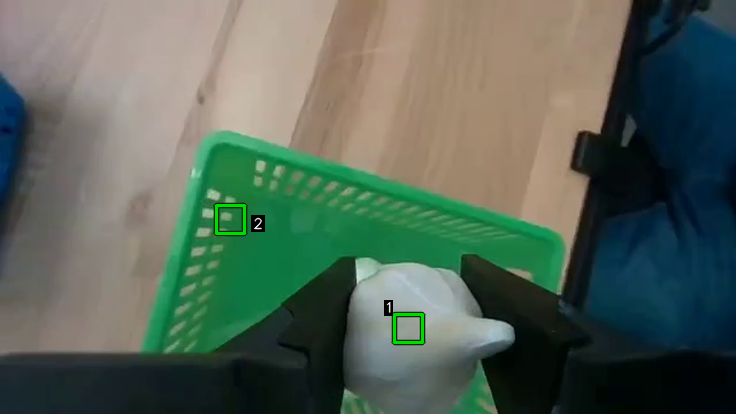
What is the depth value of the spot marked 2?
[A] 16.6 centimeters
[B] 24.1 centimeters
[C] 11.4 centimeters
[A] 16.6 centimeters
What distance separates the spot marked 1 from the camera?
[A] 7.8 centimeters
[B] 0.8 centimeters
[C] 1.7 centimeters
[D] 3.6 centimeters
[A] 7.8 centimeters
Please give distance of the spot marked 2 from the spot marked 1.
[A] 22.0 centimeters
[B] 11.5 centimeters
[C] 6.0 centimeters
[B] 11.5 centimeters
